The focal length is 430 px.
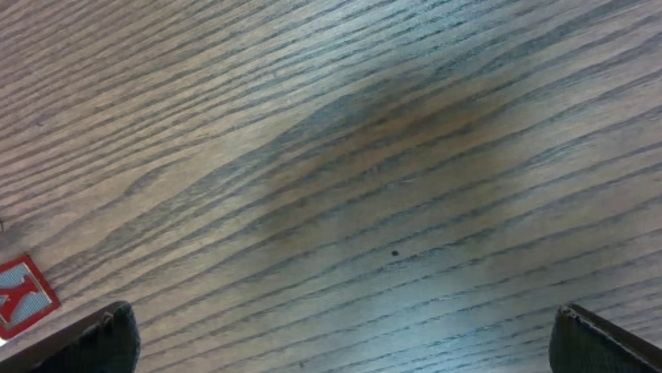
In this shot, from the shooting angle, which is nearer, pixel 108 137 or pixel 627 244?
pixel 627 244

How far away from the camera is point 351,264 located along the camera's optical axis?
0.171m

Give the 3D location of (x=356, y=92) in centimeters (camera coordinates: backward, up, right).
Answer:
(-15.6, 3.4, 0.9)

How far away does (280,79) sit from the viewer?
0.524ft

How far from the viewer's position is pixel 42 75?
17.8 cm

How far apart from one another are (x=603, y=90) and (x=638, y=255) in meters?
0.061

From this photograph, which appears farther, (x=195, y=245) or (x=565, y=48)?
(x=195, y=245)

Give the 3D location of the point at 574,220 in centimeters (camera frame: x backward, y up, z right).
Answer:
(-15.1, -1.2, 8.7)

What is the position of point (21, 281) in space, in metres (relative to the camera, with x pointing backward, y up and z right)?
(-0.193, -0.042, -0.137)

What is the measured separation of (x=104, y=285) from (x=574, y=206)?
0.198 metres

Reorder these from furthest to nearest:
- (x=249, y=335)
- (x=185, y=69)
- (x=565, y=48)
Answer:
(x=249, y=335)
(x=185, y=69)
(x=565, y=48)

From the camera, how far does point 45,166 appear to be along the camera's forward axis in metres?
0.188

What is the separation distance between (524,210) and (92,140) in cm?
17.5

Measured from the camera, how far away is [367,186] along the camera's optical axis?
16.3 cm

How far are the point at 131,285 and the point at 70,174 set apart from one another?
2.17 inches

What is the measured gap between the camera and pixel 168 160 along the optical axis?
17.6 cm

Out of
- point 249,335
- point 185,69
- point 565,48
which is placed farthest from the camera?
point 249,335

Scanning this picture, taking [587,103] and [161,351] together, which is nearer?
[587,103]

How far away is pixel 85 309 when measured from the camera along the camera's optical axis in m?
0.202

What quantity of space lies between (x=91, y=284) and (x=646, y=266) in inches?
8.96

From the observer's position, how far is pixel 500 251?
0.159 metres

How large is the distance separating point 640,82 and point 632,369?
0.108 metres

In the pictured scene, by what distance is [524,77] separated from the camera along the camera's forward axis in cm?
14.3
